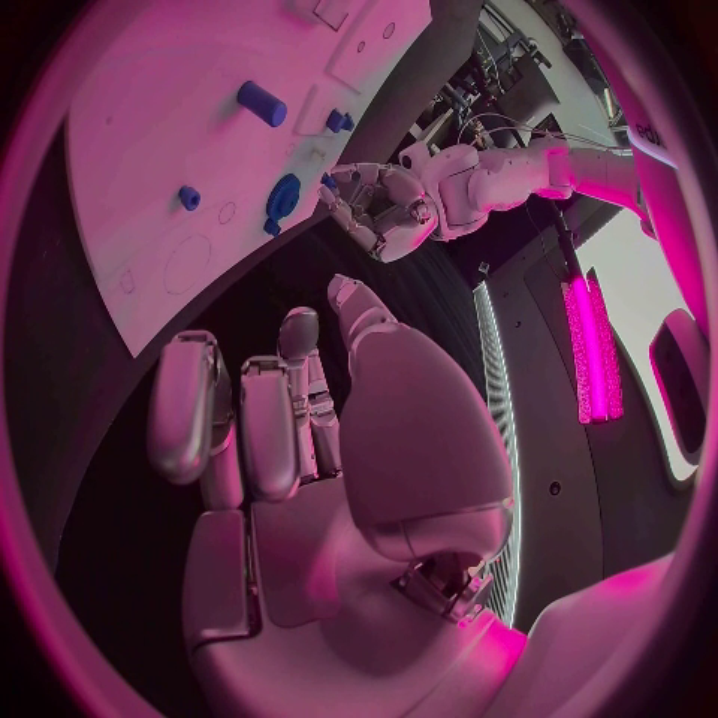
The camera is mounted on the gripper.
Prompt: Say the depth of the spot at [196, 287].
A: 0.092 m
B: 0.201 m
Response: B

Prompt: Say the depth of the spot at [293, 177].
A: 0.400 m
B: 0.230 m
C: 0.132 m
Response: B

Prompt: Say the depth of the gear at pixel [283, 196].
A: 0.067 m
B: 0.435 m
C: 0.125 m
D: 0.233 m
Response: D

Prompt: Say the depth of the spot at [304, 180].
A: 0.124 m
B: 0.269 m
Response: B

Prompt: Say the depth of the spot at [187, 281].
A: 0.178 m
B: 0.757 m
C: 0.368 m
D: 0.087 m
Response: A

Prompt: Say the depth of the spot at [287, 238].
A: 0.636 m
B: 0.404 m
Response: B

